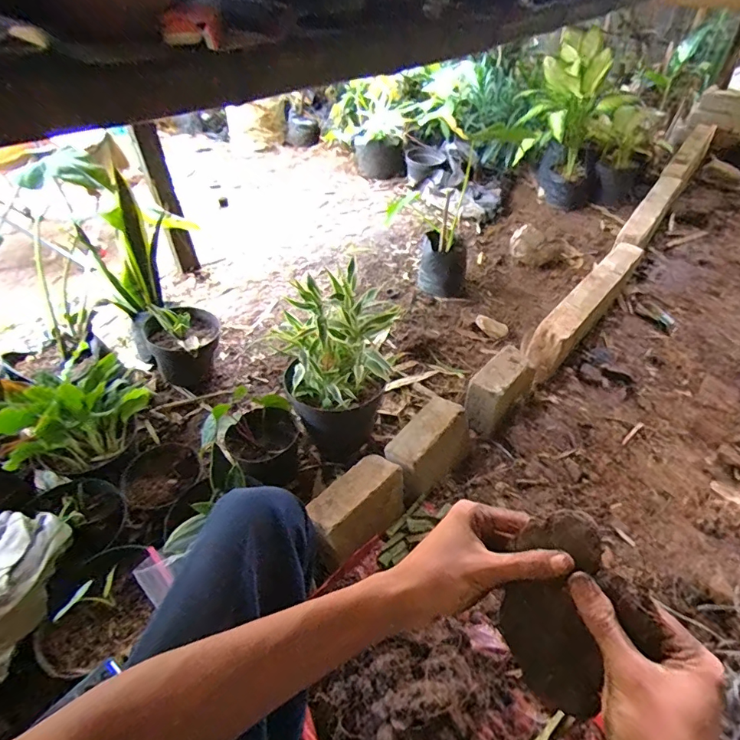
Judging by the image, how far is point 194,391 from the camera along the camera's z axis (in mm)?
1138

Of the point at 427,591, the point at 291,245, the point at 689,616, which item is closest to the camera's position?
the point at 427,591

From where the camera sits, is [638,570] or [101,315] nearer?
[638,570]

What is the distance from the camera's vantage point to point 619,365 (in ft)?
3.911

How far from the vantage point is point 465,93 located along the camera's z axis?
6.302 ft

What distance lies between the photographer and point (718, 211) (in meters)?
1.689

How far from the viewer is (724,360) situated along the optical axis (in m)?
1.187

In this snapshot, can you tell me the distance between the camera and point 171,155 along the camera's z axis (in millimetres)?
2245

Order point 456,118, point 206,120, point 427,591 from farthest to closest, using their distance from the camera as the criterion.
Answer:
point 206,120
point 456,118
point 427,591

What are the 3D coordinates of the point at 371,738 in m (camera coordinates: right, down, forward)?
(0.001, 0.468, 0.587)

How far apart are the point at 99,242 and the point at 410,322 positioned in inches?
47.03

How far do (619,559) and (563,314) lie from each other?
1.813ft

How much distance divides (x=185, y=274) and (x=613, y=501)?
4.525 feet

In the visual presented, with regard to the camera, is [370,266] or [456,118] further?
[456,118]

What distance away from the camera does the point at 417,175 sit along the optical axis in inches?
77.41

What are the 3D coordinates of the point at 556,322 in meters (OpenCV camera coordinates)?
(0.439, -0.113, 1.090)

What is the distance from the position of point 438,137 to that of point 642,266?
3.329 feet

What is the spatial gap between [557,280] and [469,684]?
4.058ft

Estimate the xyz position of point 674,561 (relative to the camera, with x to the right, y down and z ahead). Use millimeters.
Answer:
(542, 340, 824)

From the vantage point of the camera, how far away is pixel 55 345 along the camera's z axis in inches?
41.17

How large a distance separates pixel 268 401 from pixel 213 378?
25.3cm

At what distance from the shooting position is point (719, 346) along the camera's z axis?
4.012 feet

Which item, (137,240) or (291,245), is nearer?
(137,240)
